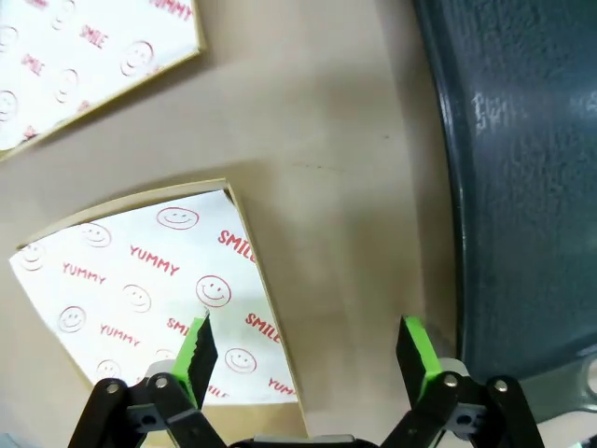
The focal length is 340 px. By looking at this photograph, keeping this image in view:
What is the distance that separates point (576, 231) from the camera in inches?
4.87

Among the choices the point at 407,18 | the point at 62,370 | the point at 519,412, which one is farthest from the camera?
the point at 62,370

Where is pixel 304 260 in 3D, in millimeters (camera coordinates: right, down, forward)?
(2, 13, 151)

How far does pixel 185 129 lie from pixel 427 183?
10.6 centimetres

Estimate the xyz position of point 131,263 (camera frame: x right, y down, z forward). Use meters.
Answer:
(-0.083, 0.015, 0.153)

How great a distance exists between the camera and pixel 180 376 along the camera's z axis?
96mm

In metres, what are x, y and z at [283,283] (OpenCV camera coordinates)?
(-0.008, 0.023, 0.155)

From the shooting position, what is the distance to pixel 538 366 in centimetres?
15.1

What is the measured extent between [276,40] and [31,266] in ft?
0.522

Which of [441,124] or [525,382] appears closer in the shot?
[441,124]

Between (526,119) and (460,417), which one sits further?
(526,119)

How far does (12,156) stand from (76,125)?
0.064m

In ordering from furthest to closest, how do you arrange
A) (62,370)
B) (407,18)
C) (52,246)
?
(62,370) → (52,246) → (407,18)

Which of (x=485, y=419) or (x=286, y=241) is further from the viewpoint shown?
(x=286, y=241)

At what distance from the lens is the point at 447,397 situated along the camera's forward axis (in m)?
0.081

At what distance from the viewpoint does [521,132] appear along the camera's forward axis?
0.114 metres

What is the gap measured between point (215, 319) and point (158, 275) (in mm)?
37

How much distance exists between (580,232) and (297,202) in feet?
0.459

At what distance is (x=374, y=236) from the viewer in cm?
14.3

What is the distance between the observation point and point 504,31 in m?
0.102

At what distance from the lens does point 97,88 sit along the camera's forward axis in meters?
0.127

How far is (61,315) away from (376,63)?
0.194 m

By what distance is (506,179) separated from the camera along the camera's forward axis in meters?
0.122
